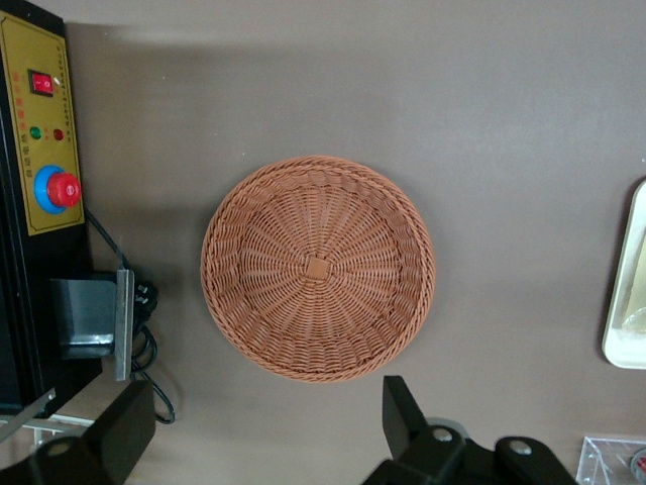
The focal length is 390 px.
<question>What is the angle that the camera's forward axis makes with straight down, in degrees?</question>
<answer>12</answer>
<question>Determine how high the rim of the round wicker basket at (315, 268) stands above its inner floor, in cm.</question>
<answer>4.4</answer>
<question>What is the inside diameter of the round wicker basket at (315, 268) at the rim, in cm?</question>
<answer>27.4</answer>
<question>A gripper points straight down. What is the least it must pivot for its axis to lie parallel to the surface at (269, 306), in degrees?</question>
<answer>87</answer>
